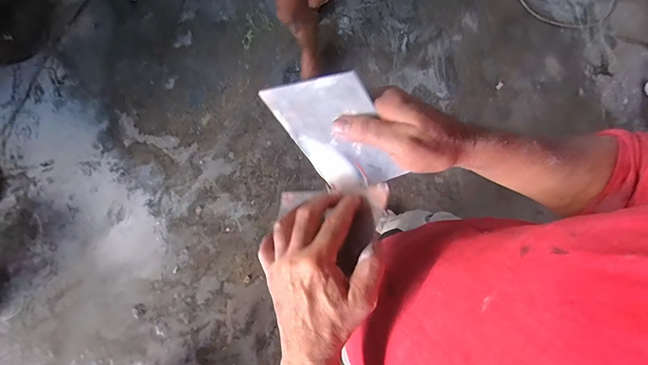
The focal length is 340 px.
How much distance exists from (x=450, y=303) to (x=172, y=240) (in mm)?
1463

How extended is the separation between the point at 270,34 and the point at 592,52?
1675 mm

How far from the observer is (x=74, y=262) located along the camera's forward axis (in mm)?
1539

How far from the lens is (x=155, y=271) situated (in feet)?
4.88

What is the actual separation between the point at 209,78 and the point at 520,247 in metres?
1.75

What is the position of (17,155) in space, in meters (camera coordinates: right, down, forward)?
(-1.550, -0.135, 1.740)

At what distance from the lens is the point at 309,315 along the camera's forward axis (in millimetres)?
302

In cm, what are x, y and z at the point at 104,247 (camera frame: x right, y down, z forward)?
(-98.0, 29.2, 153.7)

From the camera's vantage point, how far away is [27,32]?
5.785ft

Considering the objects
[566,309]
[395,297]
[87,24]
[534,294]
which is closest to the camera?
[566,309]

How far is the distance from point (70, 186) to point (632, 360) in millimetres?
2026

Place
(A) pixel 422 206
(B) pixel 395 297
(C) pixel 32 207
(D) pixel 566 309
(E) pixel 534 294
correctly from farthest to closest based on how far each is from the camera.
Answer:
(C) pixel 32 207
(A) pixel 422 206
(B) pixel 395 297
(E) pixel 534 294
(D) pixel 566 309

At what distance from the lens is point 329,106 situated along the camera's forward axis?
0.31 m

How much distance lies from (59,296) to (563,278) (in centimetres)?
192.3

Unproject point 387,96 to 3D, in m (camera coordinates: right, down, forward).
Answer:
(0.054, -0.073, 0.292)

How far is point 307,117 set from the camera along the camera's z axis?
32.9 cm

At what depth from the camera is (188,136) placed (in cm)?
164.8

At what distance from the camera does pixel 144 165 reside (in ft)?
5.33

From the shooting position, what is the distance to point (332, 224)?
32.8cm

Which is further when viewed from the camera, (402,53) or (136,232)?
(402,53)

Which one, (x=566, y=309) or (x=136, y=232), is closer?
(x=566, y=309)

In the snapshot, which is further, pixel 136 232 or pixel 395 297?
pixel 136 232

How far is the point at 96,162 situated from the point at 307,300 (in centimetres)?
176.3
